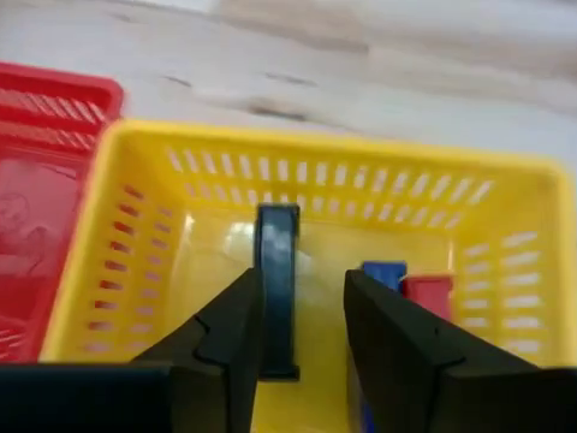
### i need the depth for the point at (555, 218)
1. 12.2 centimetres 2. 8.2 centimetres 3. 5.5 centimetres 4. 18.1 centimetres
1

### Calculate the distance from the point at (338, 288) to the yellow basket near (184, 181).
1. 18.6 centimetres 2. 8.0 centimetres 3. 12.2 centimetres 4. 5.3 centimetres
2

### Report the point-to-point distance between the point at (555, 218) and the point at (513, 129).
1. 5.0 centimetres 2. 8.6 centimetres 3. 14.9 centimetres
2

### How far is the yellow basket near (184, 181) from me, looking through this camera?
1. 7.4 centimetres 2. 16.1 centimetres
2

